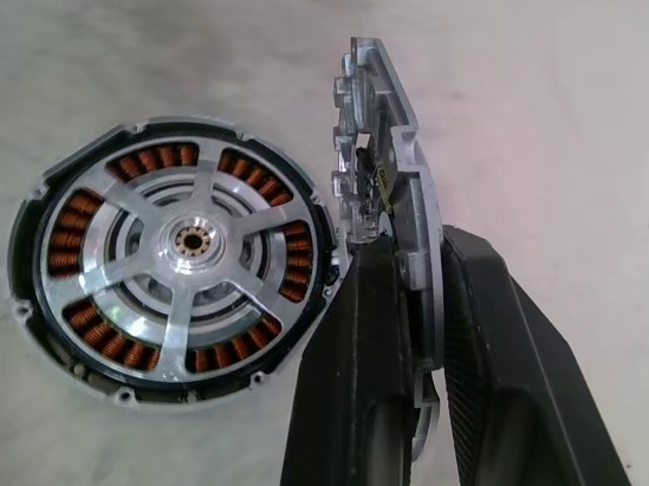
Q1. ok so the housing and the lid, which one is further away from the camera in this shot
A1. housing

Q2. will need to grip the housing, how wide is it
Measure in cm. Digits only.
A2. 9.8

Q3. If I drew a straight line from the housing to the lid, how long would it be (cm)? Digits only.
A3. 8.8

